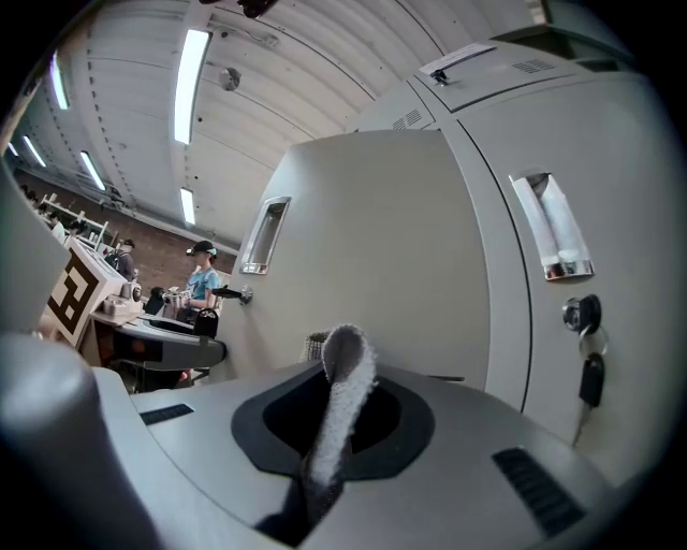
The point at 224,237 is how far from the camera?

363.7 cm

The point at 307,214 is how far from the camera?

17.1 cm

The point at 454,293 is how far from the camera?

10.8 cm

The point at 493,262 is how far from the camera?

10.3 cm

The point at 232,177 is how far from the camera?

192.2 cm

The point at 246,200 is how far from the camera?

240.1 cm

